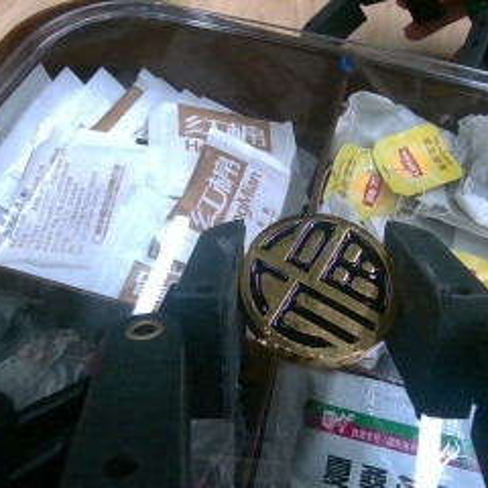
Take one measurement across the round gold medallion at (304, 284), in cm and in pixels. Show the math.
Physical size ~ 3.1 cm
Edges: (244, 264), (393, 314)
Size in pixels = sqrt((393 - 244)**2 + (314 - 264)**2) = 157 px
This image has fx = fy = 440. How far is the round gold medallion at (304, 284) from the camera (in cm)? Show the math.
Distance from the camera = focal length * physical size / size in pixels = 440 * 3.1 / 157 = 8.7 cm
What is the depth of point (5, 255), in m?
0.150
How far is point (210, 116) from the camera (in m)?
0.196
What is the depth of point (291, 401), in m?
0.122
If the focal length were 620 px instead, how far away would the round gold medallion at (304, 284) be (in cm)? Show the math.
Distance from the camera = focal length * physical size / size in pixels = 620 * 3.1 / 157 = 12.2 cm
